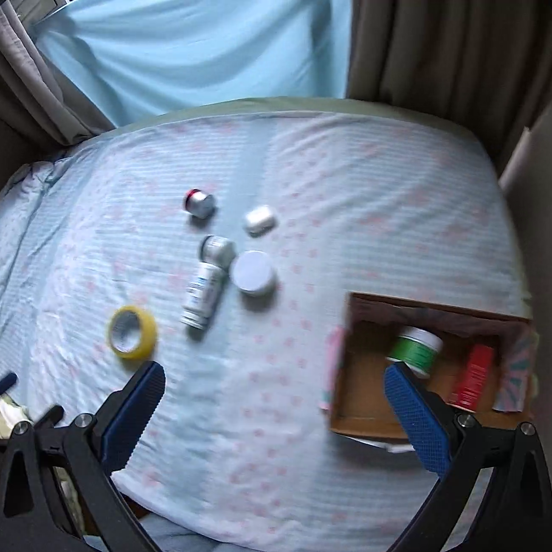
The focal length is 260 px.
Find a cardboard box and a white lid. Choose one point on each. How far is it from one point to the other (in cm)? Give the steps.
Cardboard box: pixel (362, 412), depth: about 34.2 cm
White lid: pixel (251, 273), depth: about 40.8 cm
Offset in the image plane: about 26.9 cm
Depth offset = 40.8 - 34.2 = 6.6 cm
Straight-line distance = sqrt(offset in the image plane^2 + depth offset^2) = sqrt(26.9^2 + 6.6^2) = 27.7 cm
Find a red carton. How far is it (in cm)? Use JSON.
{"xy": [466, 395], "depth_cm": 28.1}
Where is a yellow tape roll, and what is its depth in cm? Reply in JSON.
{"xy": [131, 334], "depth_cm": 44.9}
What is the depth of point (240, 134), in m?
0.561
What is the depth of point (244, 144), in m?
0.549
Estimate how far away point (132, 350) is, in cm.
39.8
